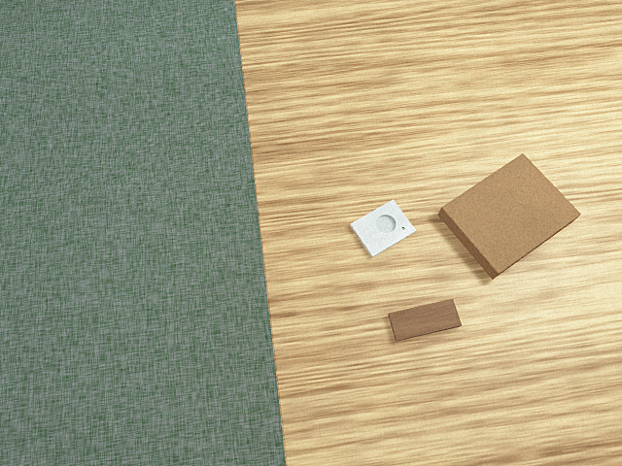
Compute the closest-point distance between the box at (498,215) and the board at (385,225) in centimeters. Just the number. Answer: 4
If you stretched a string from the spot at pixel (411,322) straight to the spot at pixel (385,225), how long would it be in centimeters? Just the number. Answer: 13
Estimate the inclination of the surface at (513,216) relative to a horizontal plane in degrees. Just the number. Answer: 0
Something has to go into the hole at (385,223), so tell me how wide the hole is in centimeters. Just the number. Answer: 3
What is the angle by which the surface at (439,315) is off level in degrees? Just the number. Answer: 0
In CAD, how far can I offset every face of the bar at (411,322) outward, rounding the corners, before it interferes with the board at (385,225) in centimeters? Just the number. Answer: 8
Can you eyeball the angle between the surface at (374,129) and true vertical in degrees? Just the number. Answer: 90
